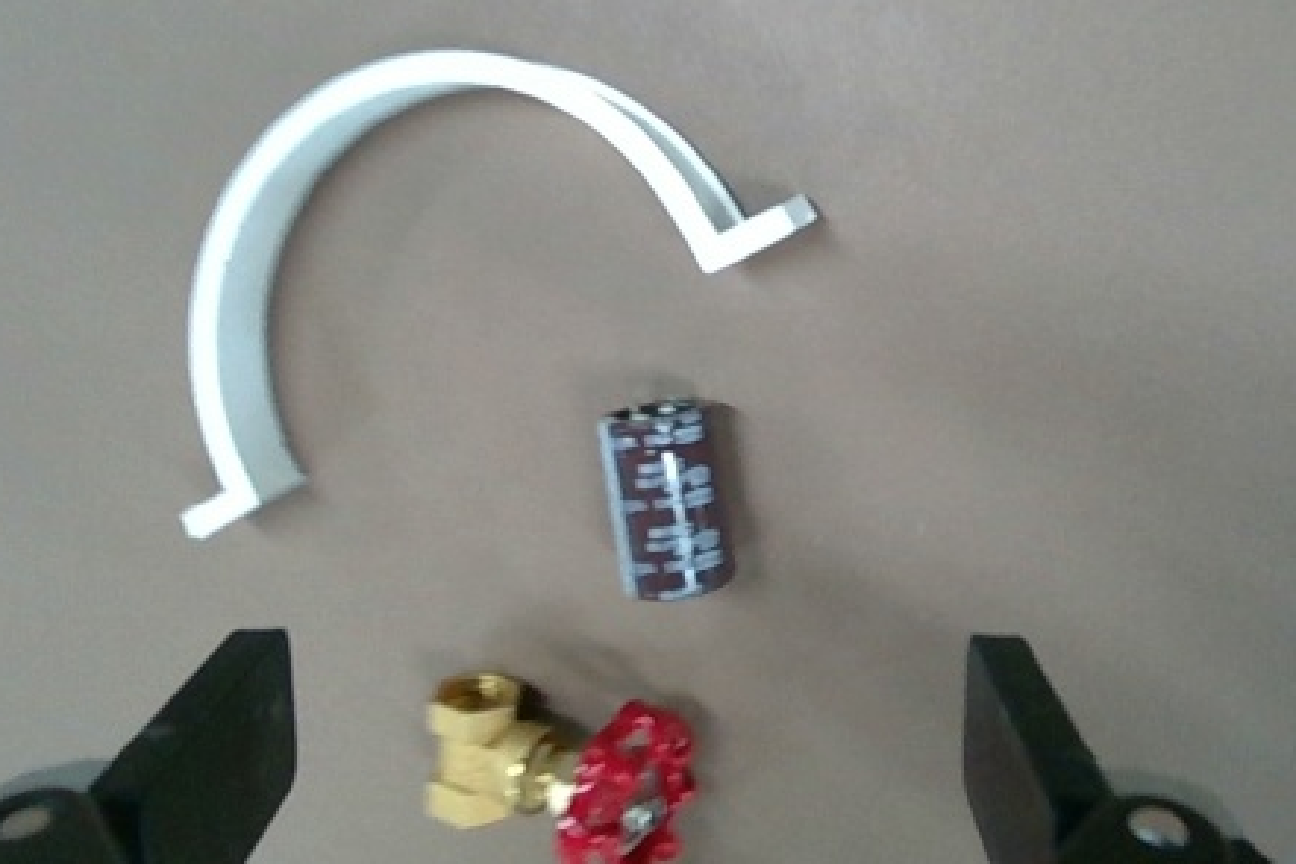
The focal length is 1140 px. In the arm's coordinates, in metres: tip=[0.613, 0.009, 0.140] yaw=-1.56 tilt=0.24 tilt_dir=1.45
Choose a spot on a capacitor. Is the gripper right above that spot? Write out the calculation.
Capacitor: at (665, 495)
Spot straight below the gripper: (792, 466)
Gap right in the image ≈ -0.027 m
Gap up in the image ≈ -0.002 m
Image right, in the arm's axes = (cos(yaw), sin(yaw)) = (cos(-1.56), sin(-1.56)) = (0.011, -1.000)
Image up, in the arm's axes = (-sin(yaw), cos(yaw)) = (1.000, 0.011)
Move = gap right * image right + gap up * image up = -0.027 * (0.011, -1.000) + (-0.002) * (1.000, 0.011) = (-0.002, 0.027) m
New position = tip + move = (0.613, 0.009) + (-0.002, 0.027) = (0.611, 0.036) m
Length of the move = sqrt((-0.002)^2 + 0.027^2) = 0.027 m
Lined up (within 0.02 m)? 0.027 >= 0.02, so no
